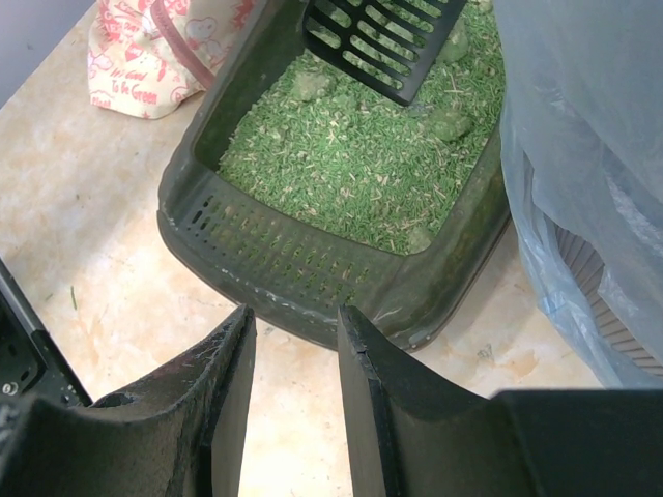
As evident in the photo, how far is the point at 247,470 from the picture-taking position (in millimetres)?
347

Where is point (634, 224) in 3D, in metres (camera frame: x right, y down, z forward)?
(0.082, -0.007, 0.124)

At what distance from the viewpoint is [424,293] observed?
27.0cm

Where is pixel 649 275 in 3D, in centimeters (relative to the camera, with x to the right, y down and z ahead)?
(8.6, 0.7, 12.5)

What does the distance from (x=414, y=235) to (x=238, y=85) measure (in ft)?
0.662

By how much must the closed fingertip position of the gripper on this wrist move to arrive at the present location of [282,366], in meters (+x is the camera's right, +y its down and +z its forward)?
(-0.029, 0.075, 0.216)

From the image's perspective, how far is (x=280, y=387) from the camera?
0.360 meters

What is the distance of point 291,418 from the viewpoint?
35.0cm

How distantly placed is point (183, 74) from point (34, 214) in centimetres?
24.5

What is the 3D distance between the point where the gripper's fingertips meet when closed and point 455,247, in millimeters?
153

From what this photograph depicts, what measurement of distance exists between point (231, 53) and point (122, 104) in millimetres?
176

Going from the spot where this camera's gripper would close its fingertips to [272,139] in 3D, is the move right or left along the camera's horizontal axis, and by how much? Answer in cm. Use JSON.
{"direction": "left", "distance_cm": 4.2}

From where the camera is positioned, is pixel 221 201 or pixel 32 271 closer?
pixel 221 201

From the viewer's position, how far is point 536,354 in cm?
31.8

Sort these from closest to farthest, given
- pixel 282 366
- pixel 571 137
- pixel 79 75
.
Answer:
pixel 571 137
pixel 282 366
pixel 79 75

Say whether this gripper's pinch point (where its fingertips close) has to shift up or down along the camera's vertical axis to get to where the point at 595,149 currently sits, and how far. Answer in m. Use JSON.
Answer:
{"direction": "up", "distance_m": 0.049}

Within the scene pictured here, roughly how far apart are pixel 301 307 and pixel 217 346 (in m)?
0.196

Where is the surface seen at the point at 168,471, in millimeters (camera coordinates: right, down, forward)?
(-20, 27, 52)

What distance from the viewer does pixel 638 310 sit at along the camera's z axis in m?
0.142

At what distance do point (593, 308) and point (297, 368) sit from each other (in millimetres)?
232

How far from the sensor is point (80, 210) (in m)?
0.480

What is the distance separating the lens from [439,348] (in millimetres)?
336

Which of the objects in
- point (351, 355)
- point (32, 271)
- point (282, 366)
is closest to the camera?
point (351, 355)

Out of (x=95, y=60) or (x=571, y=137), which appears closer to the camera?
(x=571, y=137)

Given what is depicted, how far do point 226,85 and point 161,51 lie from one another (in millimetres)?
108

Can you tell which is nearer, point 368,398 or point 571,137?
point 368,398

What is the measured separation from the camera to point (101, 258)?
0.452 meters
